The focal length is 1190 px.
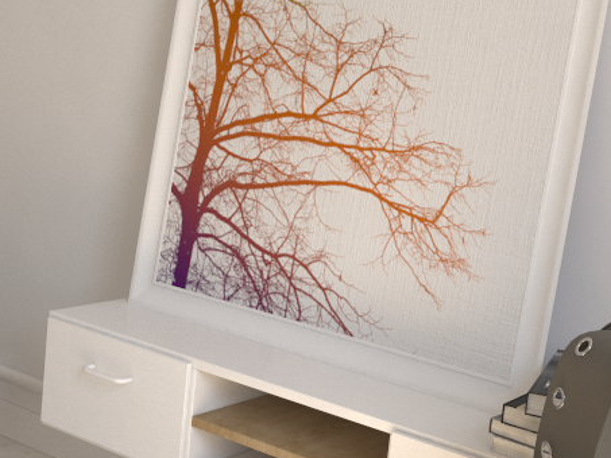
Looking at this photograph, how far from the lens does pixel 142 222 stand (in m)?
2.25

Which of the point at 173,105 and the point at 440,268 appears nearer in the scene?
the point at 440,268

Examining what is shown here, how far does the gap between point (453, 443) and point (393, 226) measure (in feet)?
1.36

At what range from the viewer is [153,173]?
2244mm

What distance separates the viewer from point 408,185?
192 cm

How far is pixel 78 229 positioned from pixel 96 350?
22.1 inches

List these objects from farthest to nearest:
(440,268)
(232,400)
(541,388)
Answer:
(232,400), (440,268), (541,388)

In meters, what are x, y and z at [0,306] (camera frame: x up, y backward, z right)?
(-0.18, -2.76, -0.69)

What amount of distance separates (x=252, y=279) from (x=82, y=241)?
0.61m

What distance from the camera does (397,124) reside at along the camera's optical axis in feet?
6.35

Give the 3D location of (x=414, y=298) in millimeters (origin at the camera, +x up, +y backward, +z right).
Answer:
(-111, -1903, 175)

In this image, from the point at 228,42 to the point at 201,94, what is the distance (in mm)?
111

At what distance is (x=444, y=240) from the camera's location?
1874mm

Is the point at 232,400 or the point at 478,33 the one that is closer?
the point at 478,33

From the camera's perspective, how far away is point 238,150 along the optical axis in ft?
7.00

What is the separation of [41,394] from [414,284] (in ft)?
3.64

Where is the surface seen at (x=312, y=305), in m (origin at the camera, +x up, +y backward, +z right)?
(-0.13, -2.02, 0.01)

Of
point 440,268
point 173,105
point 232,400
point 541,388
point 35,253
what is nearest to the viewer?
point 541,388

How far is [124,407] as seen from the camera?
204 centimetres

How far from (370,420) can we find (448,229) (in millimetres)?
334

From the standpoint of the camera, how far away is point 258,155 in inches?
82.9

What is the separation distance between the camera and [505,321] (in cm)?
181

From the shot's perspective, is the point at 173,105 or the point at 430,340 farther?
the point at 173,105
